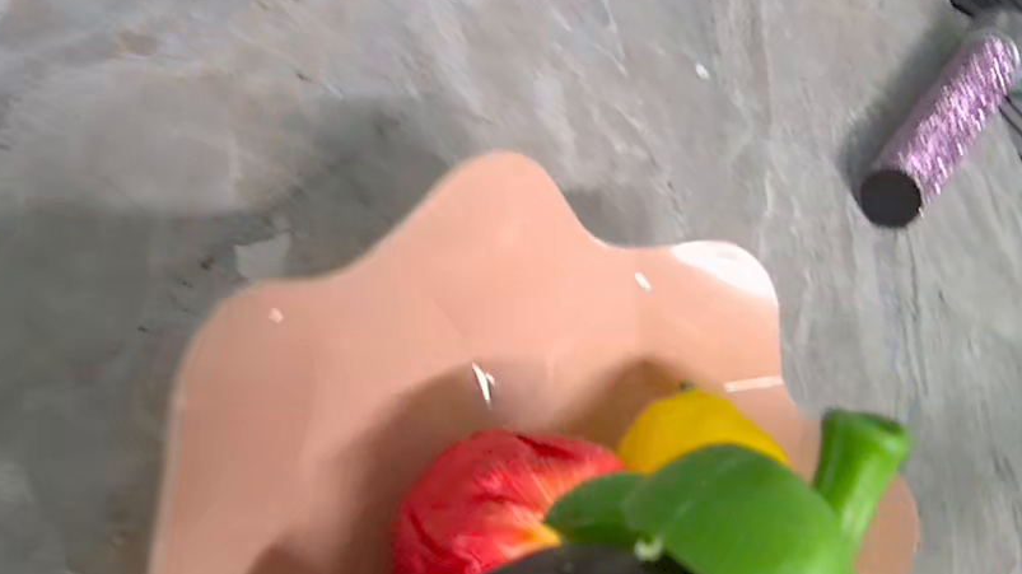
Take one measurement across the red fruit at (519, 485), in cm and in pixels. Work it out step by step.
Physical span ≈ 5.7 cm
Edge pixels: (392, 551), (600, 445)
Apparent span = sqrt((600 - 392)^2 + (551 - 445)^2) = 233 px
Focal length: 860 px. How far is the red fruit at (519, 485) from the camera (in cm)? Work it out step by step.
Depth = focal length * physical span / apparent span = 860 * 5.7 / 233 = 21.0 cm
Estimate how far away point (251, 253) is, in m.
0.262
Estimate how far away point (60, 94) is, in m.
0.244
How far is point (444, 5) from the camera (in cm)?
34.1
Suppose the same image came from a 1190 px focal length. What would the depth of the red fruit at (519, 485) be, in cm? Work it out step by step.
Depth = focal length * physical span / apparent span = 1190 * 5.7 / 233 = 29.1 cm
